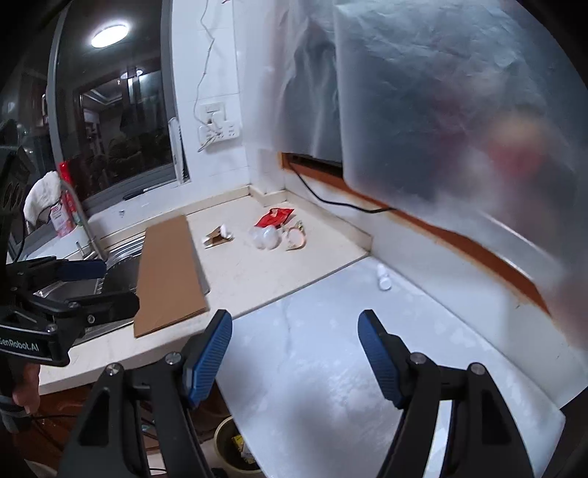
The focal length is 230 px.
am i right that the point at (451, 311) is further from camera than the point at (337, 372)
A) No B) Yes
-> B)
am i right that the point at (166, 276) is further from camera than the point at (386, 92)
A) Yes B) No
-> A)
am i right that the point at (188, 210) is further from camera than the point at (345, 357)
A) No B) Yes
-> B)
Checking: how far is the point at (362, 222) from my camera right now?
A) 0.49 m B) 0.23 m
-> A)
